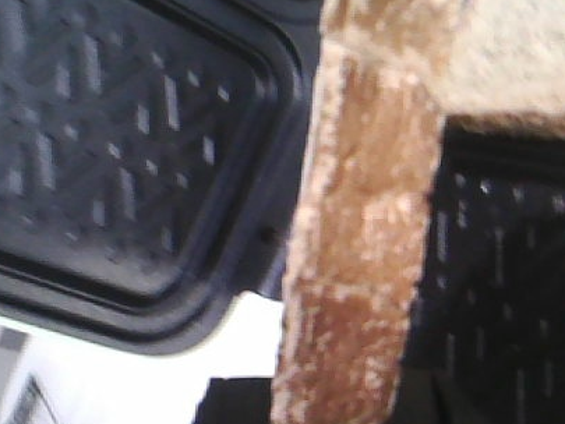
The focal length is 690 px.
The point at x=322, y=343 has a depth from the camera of 89 millimeters.
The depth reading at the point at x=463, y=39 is 213 millimeters.
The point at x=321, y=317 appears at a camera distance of 88 millimeters.
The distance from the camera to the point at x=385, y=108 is 83 millimeters.
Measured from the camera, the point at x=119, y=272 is 236 millimeters away.
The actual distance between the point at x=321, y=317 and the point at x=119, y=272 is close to 160 millimeters.
